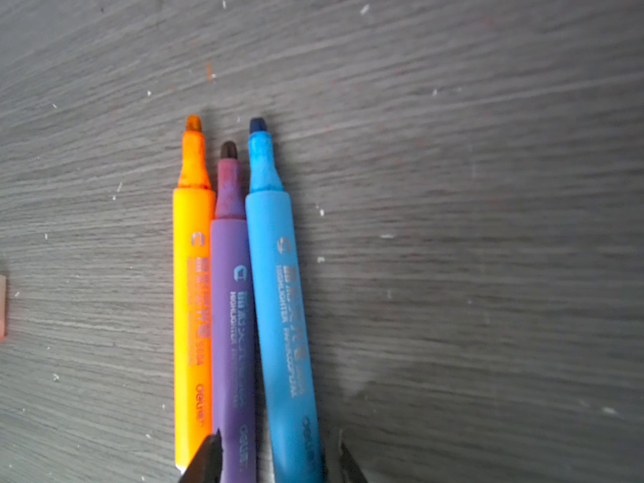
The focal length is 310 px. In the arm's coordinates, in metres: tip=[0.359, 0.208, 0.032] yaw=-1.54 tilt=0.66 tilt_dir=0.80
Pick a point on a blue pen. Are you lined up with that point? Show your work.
Blue pen: at (284, 352)
Going straight down, the gripper lands at: (271, 449)
Gap right in the image ≈ 0.005 m
Gap up in the image ≈ 0.028 m
Image right, in the arm's axes = (cos(yaw), sin(yaw)) = (cos(-1.54), sin(-1.54)) = (0.031, -1.000)
Image up, in the arm's axes = (-sin(yaw), cos(yaw)) = (1.000, 0.031)
Move = gap right × image right + gap up × image up = 0.005 × (0.031, -1.000) + 0.028 × (1.000, 0.031) = (0.028, -0.004) m
New position = tip + move = (0.359, 0.208) + (0.028, -0.004) = (0.387, 0.204) m
Length of the move = √(0.028² + (-0.004)²) = 0.028 m
Lined up (within 0.02 m)? 0.028 ≥ 0.02, so no
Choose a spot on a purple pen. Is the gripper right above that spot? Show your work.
Purple pen: at (233, 352)
Going straight down, the gripper lands at: (271, 449)
Gap right in the image ≈ -0.015 m
Gap up in the image ≈ 0.025 m
Image right, in the arm's axes = (cos(yaw), sin(yaw)) = (cos(-1.54), sin(-1.54)) = (0.031, -1.000)
Image up, in the arm's axes = (-sin(yaw), cos(yaw)) = (1.000, 0.031)
Move = gap right × image right + gap up × image up = -0.015 × (0.031, -1.000) + 0.025 × (1.000, 0.031) = (0.025, 0.016) m
New position = tip + move = (0.359, 0.208) + (0.025, 0.016) = (0.384, 0.224) m
Length of the move = √(0.025² + 0.016²) = 0.030 m
Lined up (within 0.02 m)? 0.030 ≥ 0.02, so no
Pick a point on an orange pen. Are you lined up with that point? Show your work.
Orange pen: at (192, 329)
Going straight down, the gripper lands at: (271, 449)
Gap right in the image ≈ -0.031 m
Gap up in the image ≈ 0.032 m
Image right, in the arm's axes = (cos(yaw), sin(yaw)) = (cos(-1.54), sin(-1.54)) = (0.031, -1.000)
Image up, in the arm's axes = (-sin(yaw), cos(yaw)) = (1.000, 0.031)
Move = gap right × image right + gap up × image up = -0.031 × (0.031, -1.000) + 0.032 × (1.000, 0.031) = (0.031, 0.032) m
New position = tip + move = (0.359, 0.208) + (0.031, 0.032) = (0.390, 0.240) m
Length of the move = √(0.031² + 0.032²) = 0.045 m
Lined up (within 0.02 m)? 0.045 ≥ 0.02, so no
